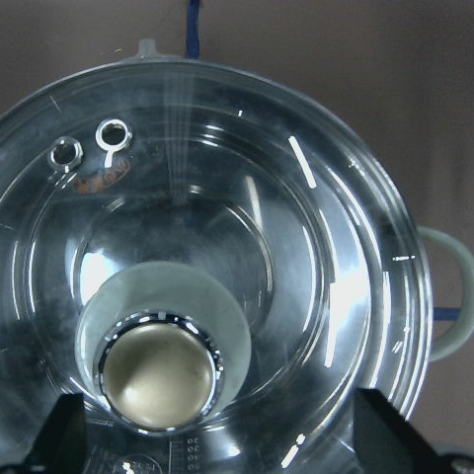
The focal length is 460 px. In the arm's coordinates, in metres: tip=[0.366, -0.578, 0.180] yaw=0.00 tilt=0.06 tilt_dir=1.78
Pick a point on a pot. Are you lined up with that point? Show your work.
Pot: pixel (170, 242)
Where the gripper would land: (215, 402)
Offset right in the picture ≈ -0.021 m
Offset up in the picture ≈ 0.047 m
Picture right, in the arm's axes = (cos(yaw), sin(yaw)) = (cos(0.00), sin(0.00)) = (1.000, 0.000)
Picture up, in the arm's axes = (-sin(yaw), cos(yaw)) = (0.000, 1.000)
Move = offset right · picture right + offset up · picture up = -0.021 · (1.000, 0.000) + 0.047 · (0.000, 1.000) = (-0.021, 0.047) m
New position = tip + move = (0.366, -0.578) + (-0.021, 0.047) = (0.345, -0.531) m
Length of the move = √((-0.021)² + 0.047²) = 0.051 m
Lined up (within 0.02 m)? 0.051 ≥ 0.02, so no
